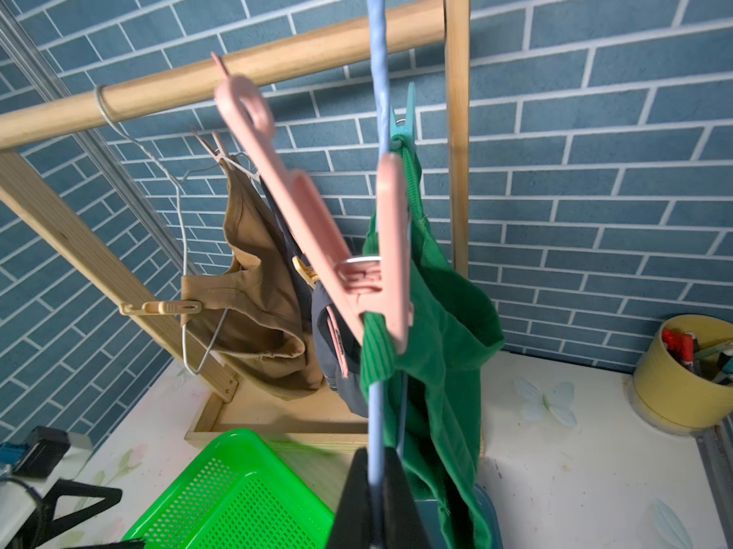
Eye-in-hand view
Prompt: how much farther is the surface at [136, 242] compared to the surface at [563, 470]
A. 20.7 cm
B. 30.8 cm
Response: B. 30.8 cm

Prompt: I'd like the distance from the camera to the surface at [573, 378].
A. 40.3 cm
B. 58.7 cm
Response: B. 58.7 cm

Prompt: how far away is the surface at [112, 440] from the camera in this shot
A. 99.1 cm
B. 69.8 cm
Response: B. 69.8 cm

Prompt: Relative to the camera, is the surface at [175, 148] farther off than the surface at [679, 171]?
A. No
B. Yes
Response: B. Yes

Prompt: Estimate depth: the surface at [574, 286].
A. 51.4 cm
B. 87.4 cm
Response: A. 51.4 cm

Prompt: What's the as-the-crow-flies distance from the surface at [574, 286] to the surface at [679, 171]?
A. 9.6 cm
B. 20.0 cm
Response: B. 20.0 cm

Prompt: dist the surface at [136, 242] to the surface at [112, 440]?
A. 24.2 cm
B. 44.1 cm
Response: B. 44.1 cm

